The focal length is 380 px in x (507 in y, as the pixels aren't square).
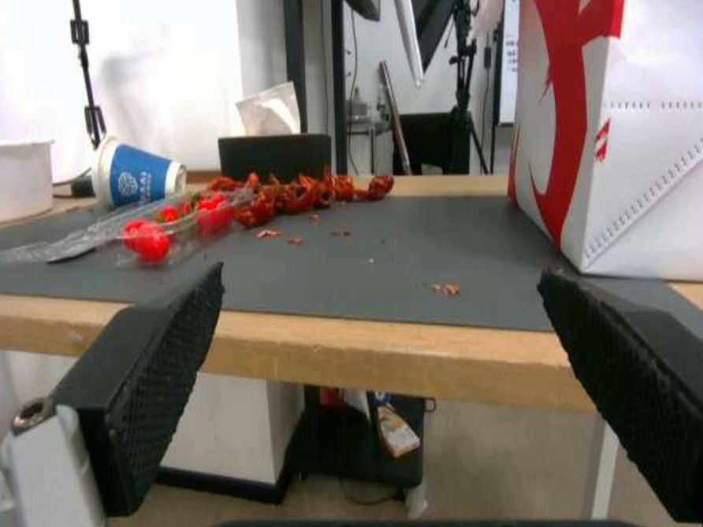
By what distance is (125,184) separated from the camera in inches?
23.33

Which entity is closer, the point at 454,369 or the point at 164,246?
the point at 454,369

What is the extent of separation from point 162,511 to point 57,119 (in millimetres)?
897

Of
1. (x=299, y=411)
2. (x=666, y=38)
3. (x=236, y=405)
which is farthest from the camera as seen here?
(x=299, y=411)

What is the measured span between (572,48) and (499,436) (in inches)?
48.95

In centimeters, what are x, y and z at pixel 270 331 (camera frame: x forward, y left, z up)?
(24.5, 5.3, -3.3)

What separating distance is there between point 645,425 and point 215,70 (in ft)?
3.053

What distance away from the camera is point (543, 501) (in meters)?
1.126

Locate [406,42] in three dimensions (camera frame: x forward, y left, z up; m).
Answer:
(1.276, -0.180, 0.559)

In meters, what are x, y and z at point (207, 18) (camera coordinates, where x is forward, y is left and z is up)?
(0.872, 0.336, 0.427)

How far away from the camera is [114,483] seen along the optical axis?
70 mm

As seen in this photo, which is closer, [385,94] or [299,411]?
[299,411]

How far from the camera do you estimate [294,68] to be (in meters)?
0.996

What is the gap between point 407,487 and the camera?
1110 millimetres

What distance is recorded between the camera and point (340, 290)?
11.67 inches

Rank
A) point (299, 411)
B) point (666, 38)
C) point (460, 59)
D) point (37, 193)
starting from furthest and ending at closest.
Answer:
point (460, 59) → point (299, 411) → point (37, 193) → point (666, 38)

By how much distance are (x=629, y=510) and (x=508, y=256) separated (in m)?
1.076

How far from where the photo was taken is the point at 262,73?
97.1 cm

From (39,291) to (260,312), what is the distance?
0.209 metres

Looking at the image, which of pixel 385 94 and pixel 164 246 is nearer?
pixel 164 246

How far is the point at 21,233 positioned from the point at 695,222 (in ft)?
2.413

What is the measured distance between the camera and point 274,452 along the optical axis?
1.144m

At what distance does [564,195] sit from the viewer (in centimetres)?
32.2
